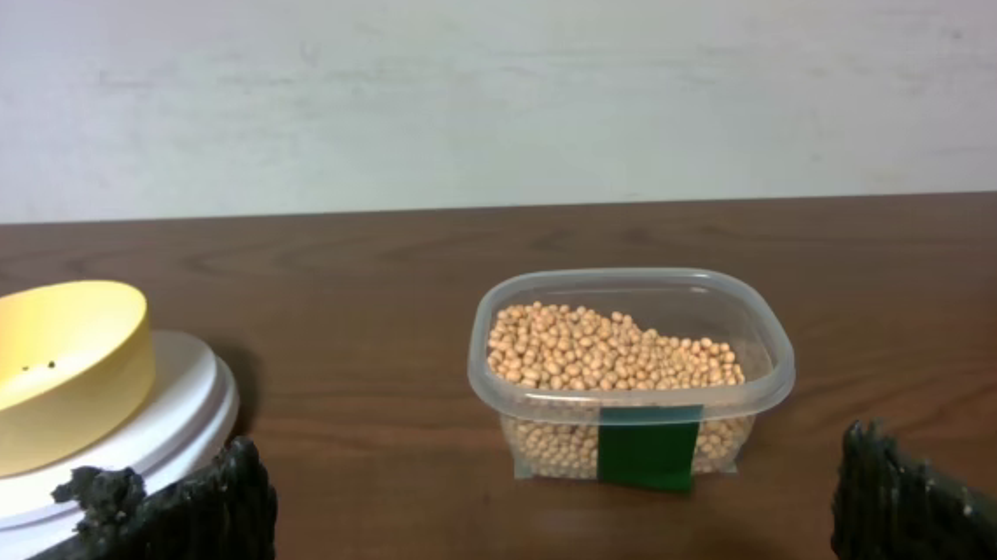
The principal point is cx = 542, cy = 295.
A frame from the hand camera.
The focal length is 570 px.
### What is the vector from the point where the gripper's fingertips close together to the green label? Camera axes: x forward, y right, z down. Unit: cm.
[17.4, 4.9, 4.0]

